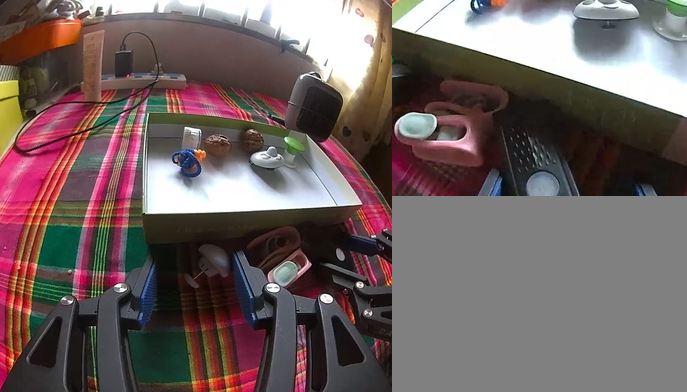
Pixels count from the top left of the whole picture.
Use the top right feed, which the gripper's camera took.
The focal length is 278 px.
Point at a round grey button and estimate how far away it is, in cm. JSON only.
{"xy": [544, 186], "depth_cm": 10.4}
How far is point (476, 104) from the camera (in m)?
0.139
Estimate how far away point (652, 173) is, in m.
0.127
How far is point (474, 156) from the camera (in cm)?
12.0
